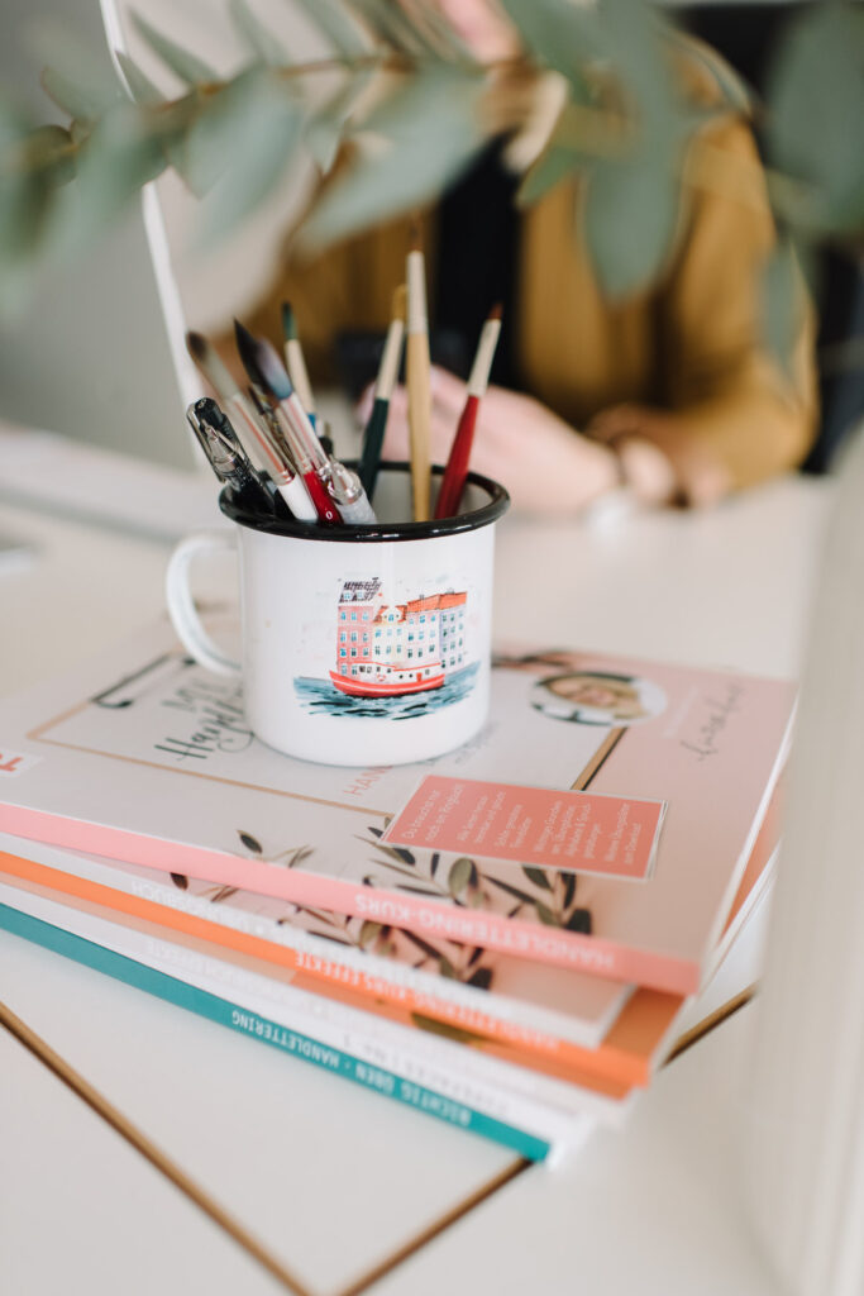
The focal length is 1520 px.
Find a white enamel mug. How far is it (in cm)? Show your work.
Location: (358, 625)
Opposite edges: (178, 633), (490, 619)
Size in the image = sqrt((490 - 178)^2 + (633 - 619)^2) = 312 px
True size ≈ 10.7 cm
Depth = focal length * true size / size in the image = 1520 * 10.7 / 312 = 52.1 cm
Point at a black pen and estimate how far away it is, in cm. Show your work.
Location: (228, 454)
Opposite edges: (194, 400), (265, 511)
Size in the image = sqrt((265 - 194)^2 + (511 - 400)^2) = 132 px
True size ≈ 4.5 cm
Depth = focal length * true size / size in the image = 1520 * 4.5 / 132 = 51.8 cm
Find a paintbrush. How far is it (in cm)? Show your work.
Location: (419, 381)
Opposite edges: (416, 223), (421, 522)
Size in the image = sqrt((421 - 416)^2 + (522 - 223)^2) = 299 px
True size ≈ 10.8 cm
Depth = focal length * true size / size in the image = 1520 * 10.8 / 299 = 54.9 cm
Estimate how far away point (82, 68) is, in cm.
34.9
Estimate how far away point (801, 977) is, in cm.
37.7
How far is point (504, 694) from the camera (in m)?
0.59
